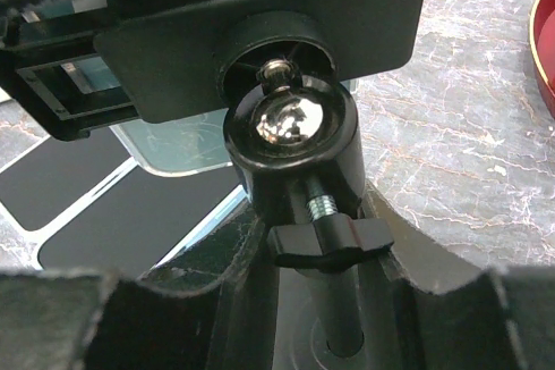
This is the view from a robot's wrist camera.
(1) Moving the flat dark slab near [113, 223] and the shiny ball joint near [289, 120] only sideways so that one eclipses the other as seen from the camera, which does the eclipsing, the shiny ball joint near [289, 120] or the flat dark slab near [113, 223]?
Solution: the shiny ball joint
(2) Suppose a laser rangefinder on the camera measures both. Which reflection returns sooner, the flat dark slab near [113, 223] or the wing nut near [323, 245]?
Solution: the wing nut
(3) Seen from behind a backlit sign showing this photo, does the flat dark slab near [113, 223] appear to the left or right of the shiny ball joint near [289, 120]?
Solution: right
